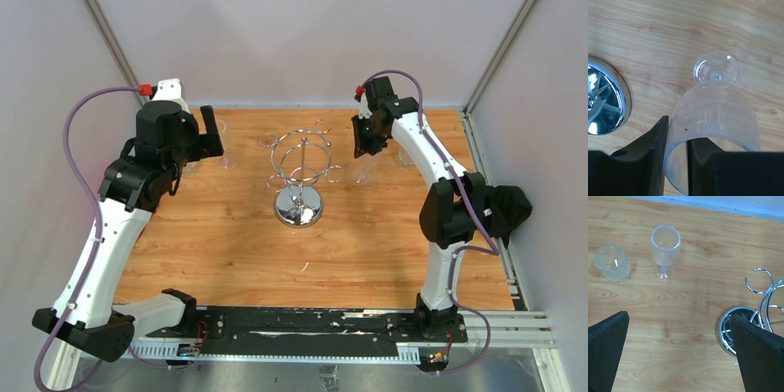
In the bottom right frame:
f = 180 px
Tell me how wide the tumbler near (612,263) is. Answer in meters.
The tumbler near (612,263) has a width of 0.070 m.

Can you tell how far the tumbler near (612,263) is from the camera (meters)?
The tumbler near (612,263) sits 0.476 m from the camera.

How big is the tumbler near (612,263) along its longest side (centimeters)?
The estimate for the length of the tumbler near (612,263) is 10.5 cm.

